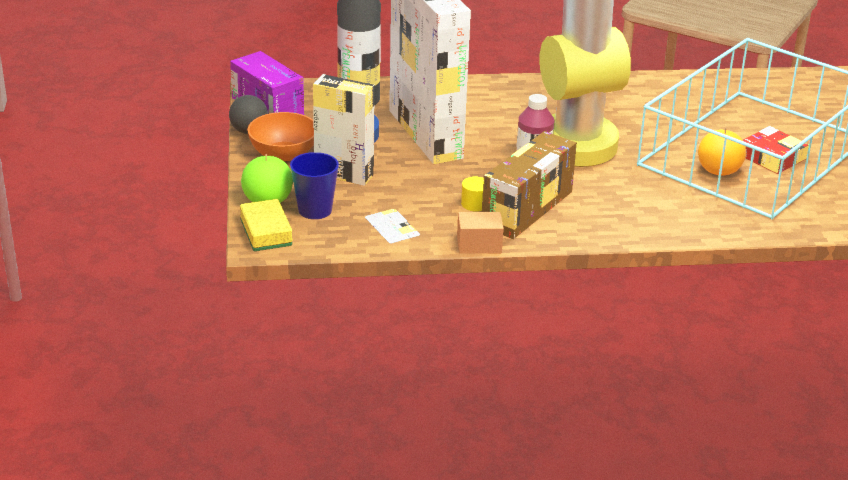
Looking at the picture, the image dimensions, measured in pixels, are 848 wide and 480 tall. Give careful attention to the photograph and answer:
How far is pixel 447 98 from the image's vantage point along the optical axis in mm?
2399

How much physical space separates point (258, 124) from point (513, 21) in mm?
2616

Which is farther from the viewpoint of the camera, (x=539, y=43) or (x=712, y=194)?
(x=539, y=43)

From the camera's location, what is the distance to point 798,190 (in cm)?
242.0

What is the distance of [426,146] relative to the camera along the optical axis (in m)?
2.47

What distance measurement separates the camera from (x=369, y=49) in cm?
255.8

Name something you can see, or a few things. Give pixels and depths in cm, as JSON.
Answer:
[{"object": "box", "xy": [530, 182], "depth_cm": 225.3}, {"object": "cup", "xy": [314, 183], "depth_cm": 225.9}]

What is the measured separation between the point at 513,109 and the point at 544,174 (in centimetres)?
37.0

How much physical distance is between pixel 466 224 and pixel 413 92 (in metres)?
0.35

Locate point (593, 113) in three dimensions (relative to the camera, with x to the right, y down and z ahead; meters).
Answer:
(0.283, -0.211, 2.443)

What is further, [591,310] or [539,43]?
[539,43]

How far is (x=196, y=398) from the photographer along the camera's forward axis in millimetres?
3270

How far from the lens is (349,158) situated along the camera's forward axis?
7.801 feet

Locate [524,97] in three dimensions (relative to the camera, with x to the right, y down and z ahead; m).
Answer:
(0.183, -0.260, 2.669)

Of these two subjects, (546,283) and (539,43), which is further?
(539,43)

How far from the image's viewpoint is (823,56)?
4.81 m

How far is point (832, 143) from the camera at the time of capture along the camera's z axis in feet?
8.01

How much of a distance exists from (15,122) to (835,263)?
92.68 inches
